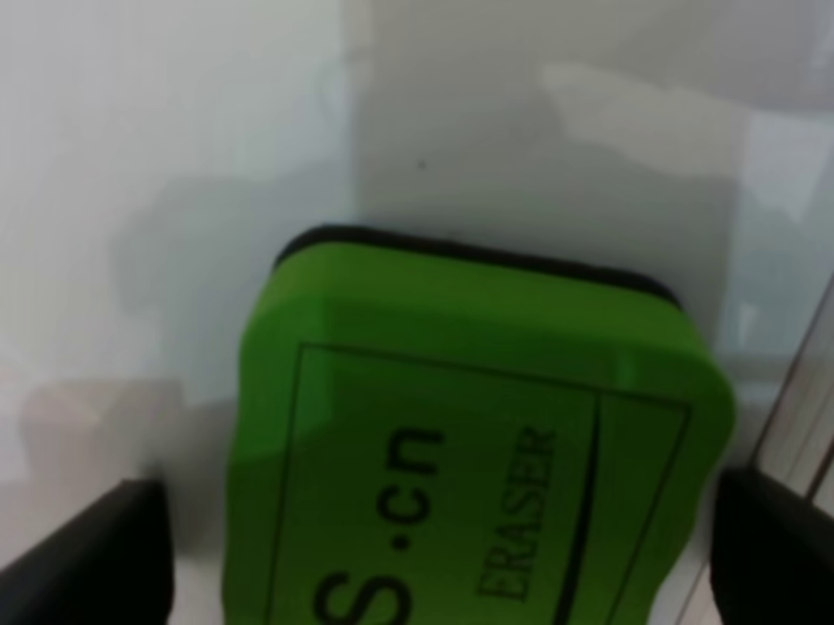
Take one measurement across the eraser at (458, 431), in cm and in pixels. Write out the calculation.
Actual span ≈ 5.6 cm
Edges: (237, 422), (725, 443)
Span in the image = √((725 − 237)² + (443 − 422)²) = 488 px
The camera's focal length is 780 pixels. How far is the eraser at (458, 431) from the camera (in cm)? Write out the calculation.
Distance = focal length × actual span / span in the image = 780 × 5.6 / 488 = 9.0 cm
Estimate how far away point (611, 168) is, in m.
0.09
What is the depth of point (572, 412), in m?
0.09
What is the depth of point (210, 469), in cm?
12.0
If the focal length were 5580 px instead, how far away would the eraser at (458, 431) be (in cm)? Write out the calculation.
Distance = focal length × actual span / span in the image = 5580 × 5.6 / 488 = 64.0 cm
